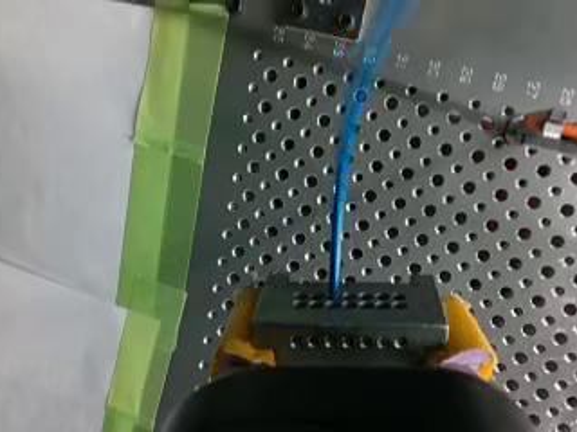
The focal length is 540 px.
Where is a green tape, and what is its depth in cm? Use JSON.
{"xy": [188, 27], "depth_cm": 35.2}
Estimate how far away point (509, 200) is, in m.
0.34
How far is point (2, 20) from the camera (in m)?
0.37
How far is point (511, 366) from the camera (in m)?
0.36
